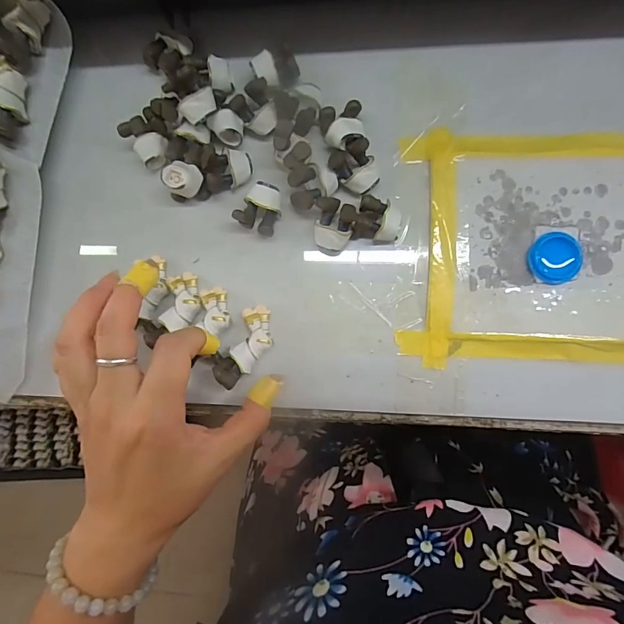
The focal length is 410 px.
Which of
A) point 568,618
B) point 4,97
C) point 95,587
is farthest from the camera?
point 4,97

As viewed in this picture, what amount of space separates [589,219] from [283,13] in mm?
247

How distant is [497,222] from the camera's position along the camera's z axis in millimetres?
249

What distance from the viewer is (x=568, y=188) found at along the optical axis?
9.68 inches

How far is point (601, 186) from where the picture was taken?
0.244 meters

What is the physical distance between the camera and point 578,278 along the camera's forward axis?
0.244 meters

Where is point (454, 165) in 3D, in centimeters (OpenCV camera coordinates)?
(8.7, -8.9, 25.2)

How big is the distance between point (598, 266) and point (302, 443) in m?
0.288

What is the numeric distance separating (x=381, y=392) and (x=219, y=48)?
0.817 ft

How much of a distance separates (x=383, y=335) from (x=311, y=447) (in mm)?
188

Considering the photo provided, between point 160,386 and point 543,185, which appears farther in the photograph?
point 543,185

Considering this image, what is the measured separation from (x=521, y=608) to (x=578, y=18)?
0.375 meters

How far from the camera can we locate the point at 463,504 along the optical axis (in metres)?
0.247

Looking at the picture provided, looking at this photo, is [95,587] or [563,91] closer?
[95,587]

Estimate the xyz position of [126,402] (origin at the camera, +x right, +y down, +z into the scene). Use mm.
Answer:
(-87, 42, 195)

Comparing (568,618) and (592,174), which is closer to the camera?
(568,618)

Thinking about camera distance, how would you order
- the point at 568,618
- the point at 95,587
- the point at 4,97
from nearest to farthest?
the point at 568,618, the point at 95,587, the point at 4,97

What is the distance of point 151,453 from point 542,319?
0.744 feet

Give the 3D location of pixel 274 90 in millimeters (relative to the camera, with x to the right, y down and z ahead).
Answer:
(-22, -132, 248)

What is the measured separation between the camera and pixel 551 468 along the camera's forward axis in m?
0.362

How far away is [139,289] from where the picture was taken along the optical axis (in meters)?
0.209

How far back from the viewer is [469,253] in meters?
0.250

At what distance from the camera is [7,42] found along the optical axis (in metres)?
0.240
